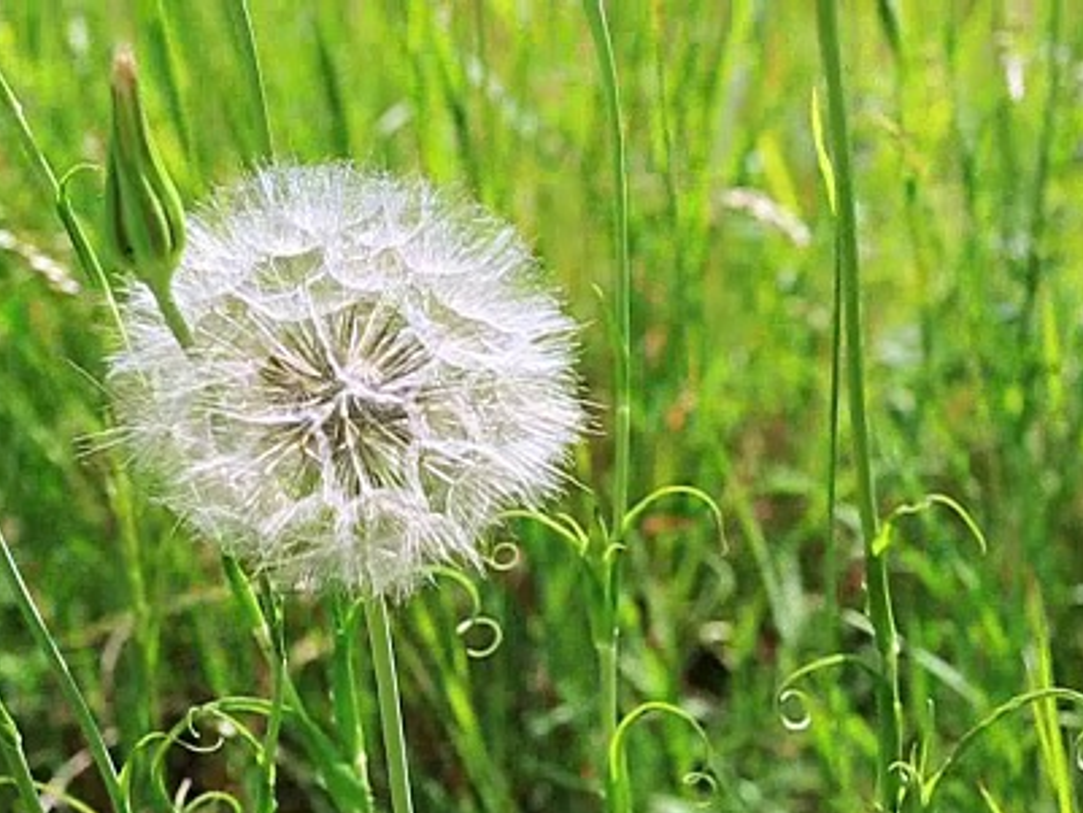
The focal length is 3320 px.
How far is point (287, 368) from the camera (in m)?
0.548
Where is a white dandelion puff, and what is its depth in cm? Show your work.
Pixel: (347, 382)
Opposite edges: (109, 371), (573, 392)
Size in pixels = sqrt((573 - 109)^2 + (392 - 371)^2) = 464 px
True size ≈ 7.7 cm
Distance from the camera = focal length * true size / size in pixels = 3320 * 7.7 / 464 = 55.1 cm
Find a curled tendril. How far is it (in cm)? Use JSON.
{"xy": [1024, 703], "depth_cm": 62.7}
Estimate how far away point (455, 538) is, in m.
0.548
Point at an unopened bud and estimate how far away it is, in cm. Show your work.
Pixel: (141, 187)
Opposite edges: (120, 52), (157, 284)
Size in pixels = sqrt((157 - 120)^2 + (284 - 52)^2) = 235 px
True size ≈ 3.5 cm
Distance from the camera = focal length * true size / size in pixels = 3320 * 3.5 / 235 = 49.4 cm
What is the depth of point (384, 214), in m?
0.562
